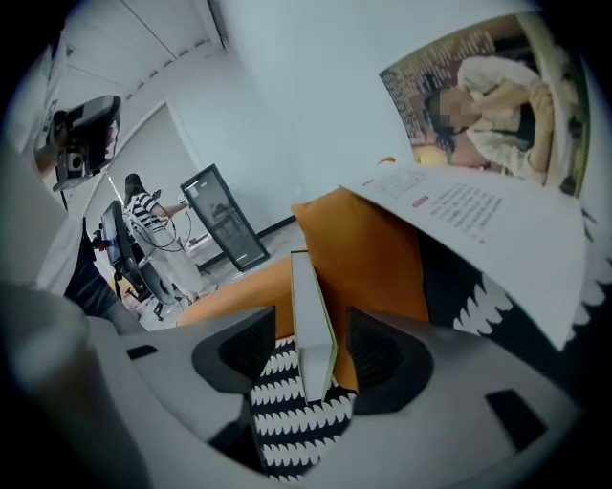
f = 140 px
Prompt: The spot at pixel (229, 177) is how far from the camera? Round it.
Response: Relative to the camera, the spot at pixel (229, 177) sits at a depth of 6 feet.

Prompt: The spot at pixel (246, 177) is how far from the camera? Round it.
Response: Relative to the camera, the spot at pixel (246, 177) sits at a depth of 6 feet.

Prompt: The spot at pixel (288, 141) is how far from the camera? Round it.
Response: Relative to the camera, the spot at pixel (288, 141) sits at a depth of 5 feet.

Prompt: The spot at pixel (275, 142) is how far from the camera? Round it.
Response: Relative to the camera, the spot at pixel (275, 142) sits at a depth of 5 feet.

